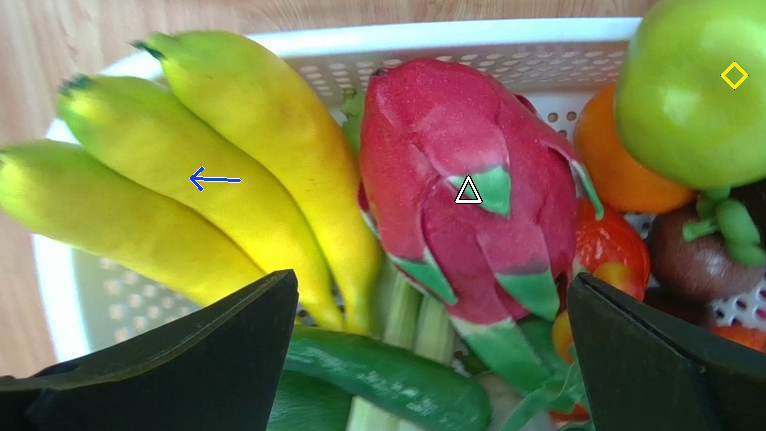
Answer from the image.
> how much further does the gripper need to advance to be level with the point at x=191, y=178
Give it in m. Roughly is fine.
0.04 m
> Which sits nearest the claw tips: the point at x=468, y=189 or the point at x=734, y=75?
The point at x=468, y=189
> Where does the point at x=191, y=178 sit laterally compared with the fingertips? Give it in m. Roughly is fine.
Left: 0.08 m
